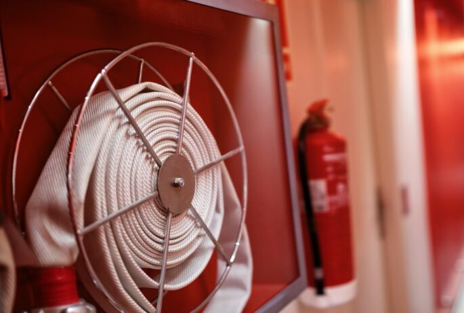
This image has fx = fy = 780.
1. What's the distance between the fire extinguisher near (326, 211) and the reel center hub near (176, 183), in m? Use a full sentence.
A straight line from the fire extinguisher near (326, 211) to the reel center hub near (176, 183) would be 0.7 m long.
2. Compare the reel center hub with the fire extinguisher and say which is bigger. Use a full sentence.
Of the reel center hub and the fire extinguisher, the bigger one in real life is the fire extinguisher.
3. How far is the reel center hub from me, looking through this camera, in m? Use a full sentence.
From the lens, the reel center hub is about 1.3 m away.
